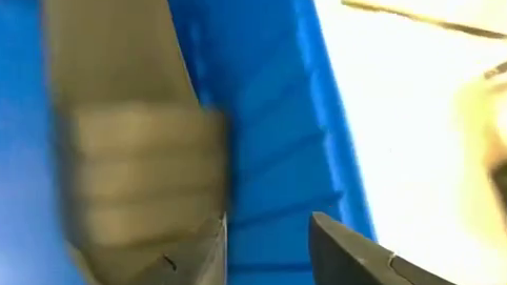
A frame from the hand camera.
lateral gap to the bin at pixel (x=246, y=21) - left: 0.9 centimetres
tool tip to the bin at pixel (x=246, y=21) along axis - 15.1 centimetres
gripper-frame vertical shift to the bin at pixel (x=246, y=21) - up: 6.6 centimetres
